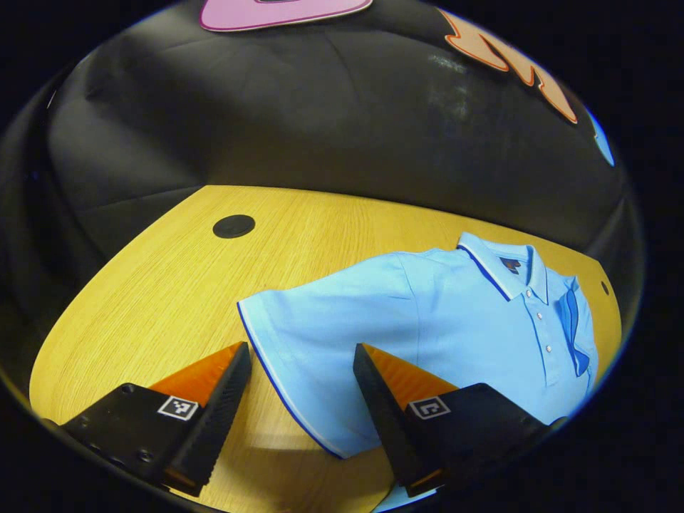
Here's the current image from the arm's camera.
[request] Guess how far the spot at pixel <144, 358> is from the lens.
[reply] approximately 9.7 cm
[request] Depth check: which is nearer the camera, the spot at pixel <365, 223> or the spot at pixel <427, 407>?
[reply] the spot at pixel <427, 407>
[request] I'd like the distance from the camera to the spot at pixel <301, 137>.
[reply] approximately 28.5 cm
[request] From the spot at pixel <283, 100>, how far is the spot at pixel <427, 407>?
[reply] approximately 37.9 cm
[request] Of the spot at pixel <283, 100> and the spot at pixel <121, 236>, which has the smaller depth?
[reply] the spot at pixel <283, 100>
[request] Find the distance between the spot at pixel <249, 231> and the camera.
[reply] approximately 23.6 cm
